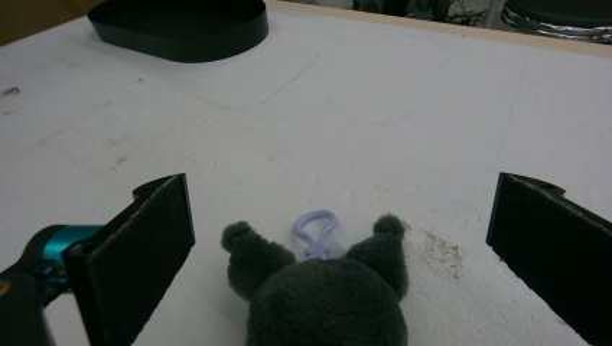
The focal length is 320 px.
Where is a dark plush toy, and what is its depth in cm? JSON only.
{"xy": [325, 302], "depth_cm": 11.5}
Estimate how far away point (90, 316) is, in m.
0.06
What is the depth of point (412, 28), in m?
0.40
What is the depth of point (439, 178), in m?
0.22
